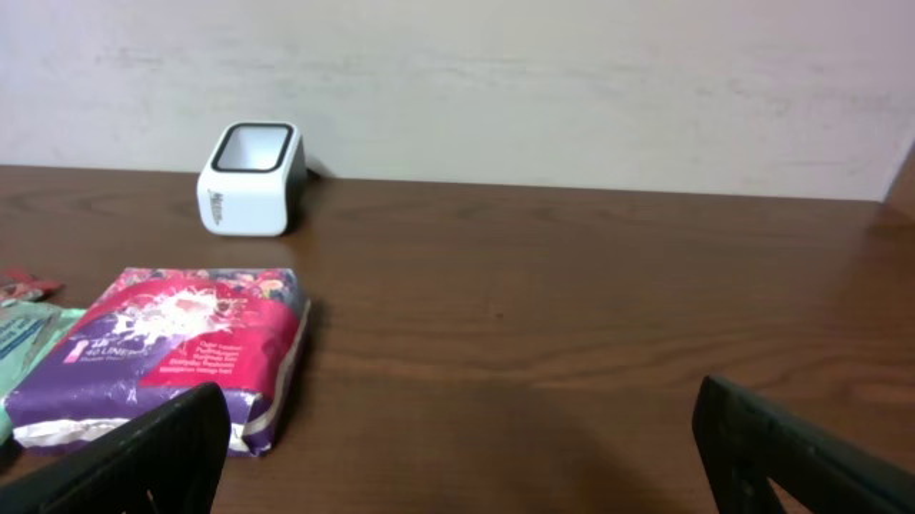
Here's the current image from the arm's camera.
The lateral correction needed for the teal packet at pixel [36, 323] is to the left.
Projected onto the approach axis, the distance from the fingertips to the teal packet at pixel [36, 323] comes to 18.6 cm.
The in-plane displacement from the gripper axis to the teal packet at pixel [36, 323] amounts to 27.9 cm left and 9.8 cm down.
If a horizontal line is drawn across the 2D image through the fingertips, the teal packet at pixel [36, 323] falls above it.
